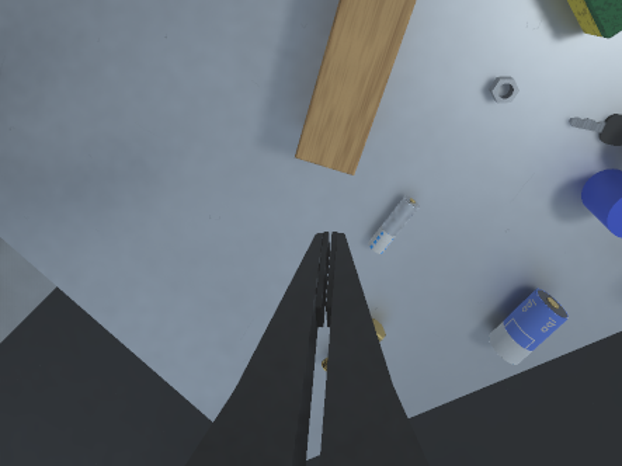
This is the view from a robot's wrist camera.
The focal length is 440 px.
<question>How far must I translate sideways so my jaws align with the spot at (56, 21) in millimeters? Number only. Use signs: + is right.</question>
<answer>-186</answer>
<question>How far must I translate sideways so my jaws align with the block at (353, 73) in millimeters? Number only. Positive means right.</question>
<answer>7</answer>
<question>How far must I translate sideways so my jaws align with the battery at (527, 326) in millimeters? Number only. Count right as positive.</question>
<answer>149</answer>
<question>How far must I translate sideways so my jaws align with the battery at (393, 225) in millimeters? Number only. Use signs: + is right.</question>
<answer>37</answer>
